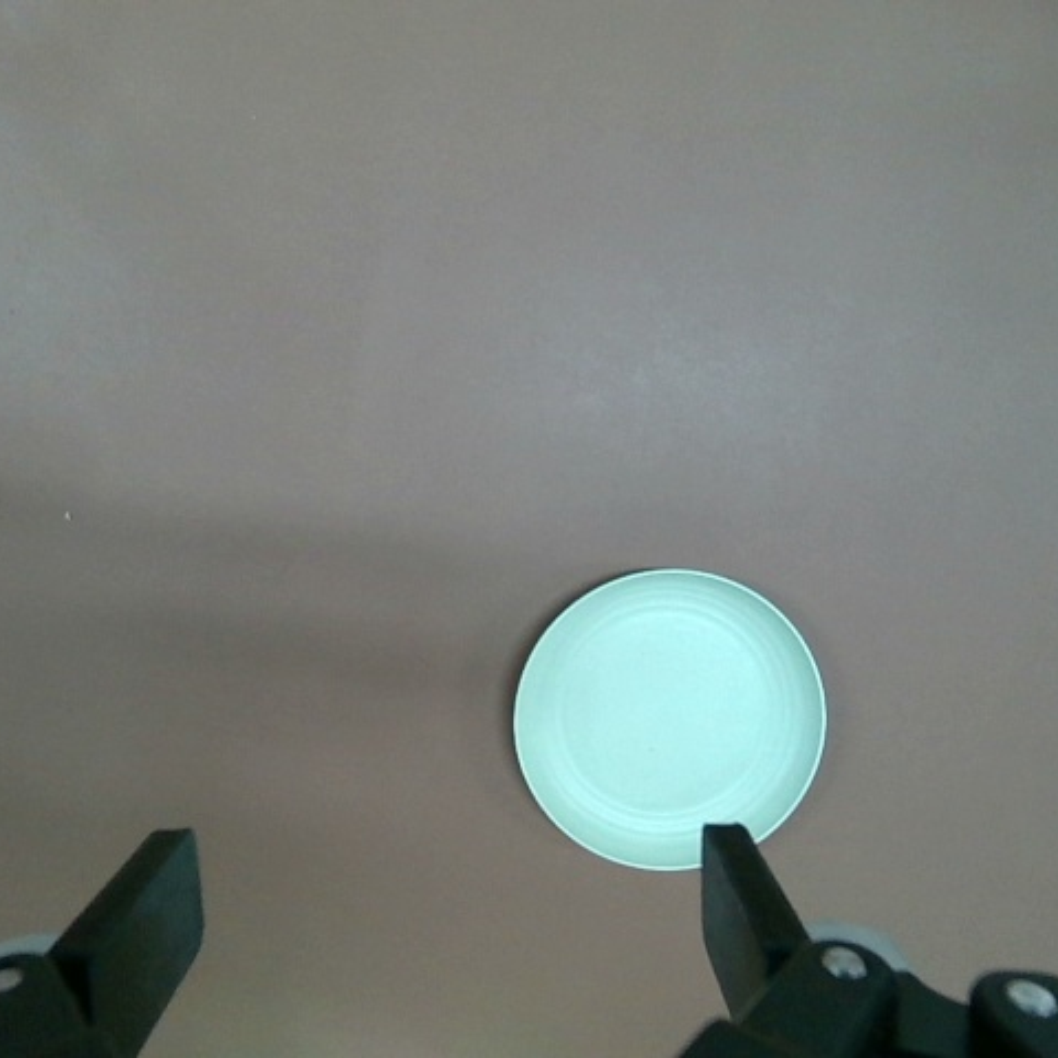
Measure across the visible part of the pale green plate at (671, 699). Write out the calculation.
Real span ≈ 22.5 cm
Edge pixels: (525, 777), (811, 657)
Apparent span = √((811 - 525)² + (777 - 657)²) = 310 px
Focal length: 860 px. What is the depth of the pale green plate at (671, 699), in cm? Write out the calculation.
Distance = focal length × real span / apparent span = 860 × 22.5 / 310 = 62.4 cm
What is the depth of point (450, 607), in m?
0.635
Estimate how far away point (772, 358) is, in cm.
61.0
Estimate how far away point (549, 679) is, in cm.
62.4
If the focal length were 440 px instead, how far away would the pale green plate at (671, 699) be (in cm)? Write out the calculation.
Distance = focal length × real span / apparent span = 440 × 22.5 / 310 = 31.9 cm
